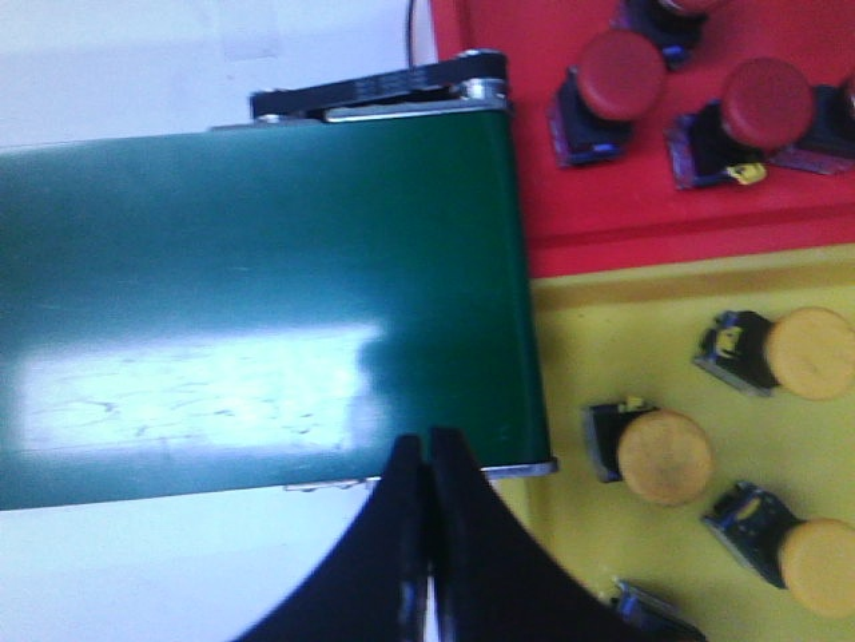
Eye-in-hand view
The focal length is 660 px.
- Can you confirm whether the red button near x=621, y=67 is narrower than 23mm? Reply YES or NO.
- NO
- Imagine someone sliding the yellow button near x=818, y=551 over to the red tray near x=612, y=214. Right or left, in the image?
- Left
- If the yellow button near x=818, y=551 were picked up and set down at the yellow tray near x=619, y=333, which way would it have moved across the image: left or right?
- Left
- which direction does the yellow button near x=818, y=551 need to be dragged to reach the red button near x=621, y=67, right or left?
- Left
